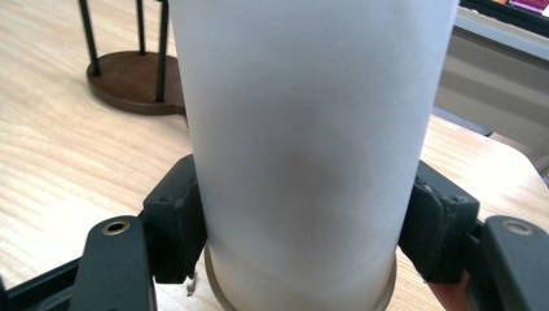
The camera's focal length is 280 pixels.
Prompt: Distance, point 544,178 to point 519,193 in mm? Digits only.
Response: 1595

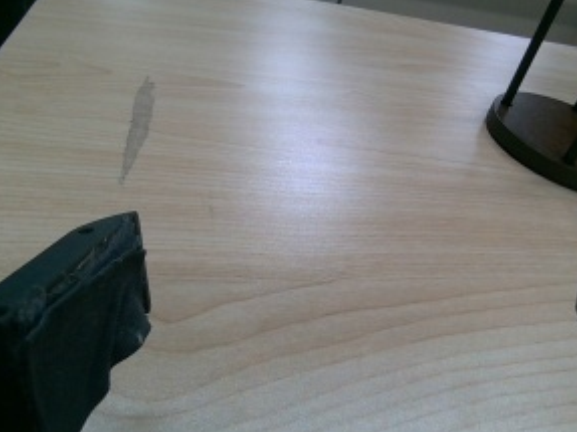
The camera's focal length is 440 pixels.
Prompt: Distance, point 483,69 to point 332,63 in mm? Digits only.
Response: 147

